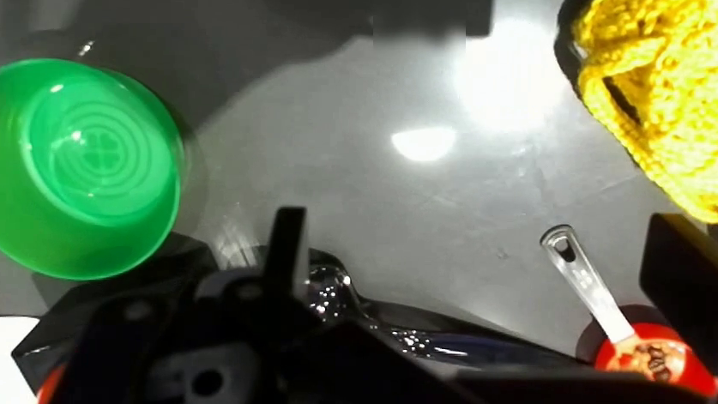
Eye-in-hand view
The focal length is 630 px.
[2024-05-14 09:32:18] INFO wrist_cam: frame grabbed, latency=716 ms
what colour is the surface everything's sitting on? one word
Grey
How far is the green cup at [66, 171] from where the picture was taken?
Close to 0.370 meters.
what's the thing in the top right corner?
yellow knitted or crocheted cloth
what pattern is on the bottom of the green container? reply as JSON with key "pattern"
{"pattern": "concentric circles"}
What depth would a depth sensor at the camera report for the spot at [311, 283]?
0.367 meters, roughly.
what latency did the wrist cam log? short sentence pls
The wrist cam logged a latency of 716 ms.
